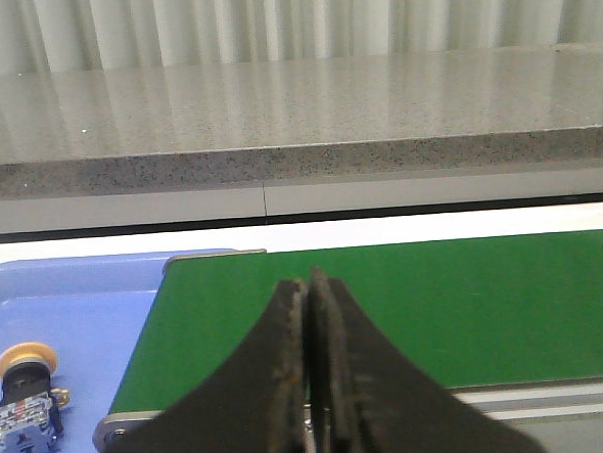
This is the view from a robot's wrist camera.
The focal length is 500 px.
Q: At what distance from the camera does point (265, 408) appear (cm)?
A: 6.7 cm.
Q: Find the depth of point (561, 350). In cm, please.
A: 27.9 cm.
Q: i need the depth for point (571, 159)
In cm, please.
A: 56.7 cm.
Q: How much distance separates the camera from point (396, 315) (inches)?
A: 12.4 in.
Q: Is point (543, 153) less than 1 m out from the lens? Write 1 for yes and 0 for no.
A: 1
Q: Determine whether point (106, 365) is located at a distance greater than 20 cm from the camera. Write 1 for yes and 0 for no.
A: 1
